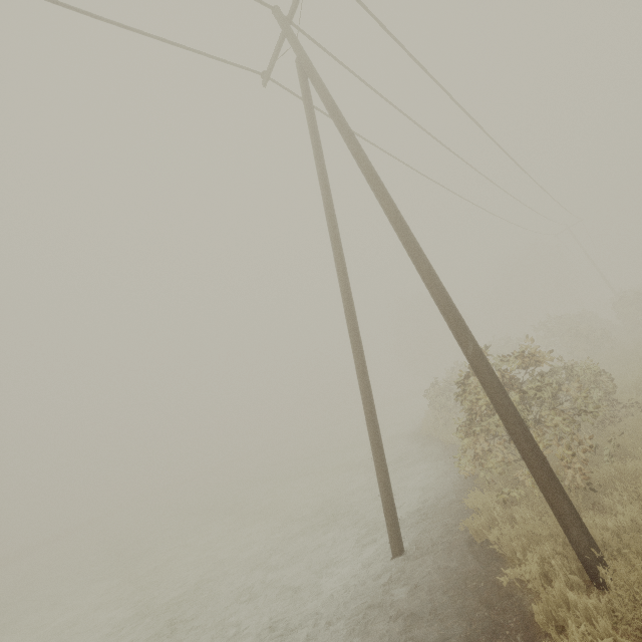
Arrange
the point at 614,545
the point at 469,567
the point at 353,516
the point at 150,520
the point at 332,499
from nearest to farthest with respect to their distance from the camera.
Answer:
the point at 614,545 < the point at 469,567 < the point at 353,516 < the point at 332,499 < the point at 150,520

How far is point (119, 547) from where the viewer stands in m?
23.7

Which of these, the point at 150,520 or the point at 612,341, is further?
the point at 150,520

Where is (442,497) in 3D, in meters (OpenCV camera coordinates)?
(3.40, 4.91, 8.95)

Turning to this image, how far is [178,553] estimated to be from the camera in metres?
15.1

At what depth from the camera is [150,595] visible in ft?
35.6

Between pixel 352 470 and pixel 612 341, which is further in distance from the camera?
pixel 612 341

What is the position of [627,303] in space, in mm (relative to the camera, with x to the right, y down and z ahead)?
(22972, -1316, 24062)

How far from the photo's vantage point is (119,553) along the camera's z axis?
69.4 ft

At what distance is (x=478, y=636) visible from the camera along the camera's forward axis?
13.5 ft

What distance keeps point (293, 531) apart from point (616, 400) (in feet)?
35.3

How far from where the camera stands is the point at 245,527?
14906 mm

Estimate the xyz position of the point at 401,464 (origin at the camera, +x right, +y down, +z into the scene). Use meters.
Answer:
(3.57, 6.37, 14.21)

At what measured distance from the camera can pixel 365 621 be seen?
17.4 ft

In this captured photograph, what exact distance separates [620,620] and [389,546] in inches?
183

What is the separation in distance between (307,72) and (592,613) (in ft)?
32.8

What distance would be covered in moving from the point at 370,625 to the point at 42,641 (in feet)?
41.6

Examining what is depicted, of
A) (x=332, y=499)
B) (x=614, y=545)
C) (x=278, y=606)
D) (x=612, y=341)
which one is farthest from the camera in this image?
(x=612, y=341)

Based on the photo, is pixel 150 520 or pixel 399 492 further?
pixel 150 520

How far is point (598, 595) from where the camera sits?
4.02 meters

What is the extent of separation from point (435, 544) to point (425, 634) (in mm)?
2401

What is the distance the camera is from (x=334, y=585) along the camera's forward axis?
6.79 metres
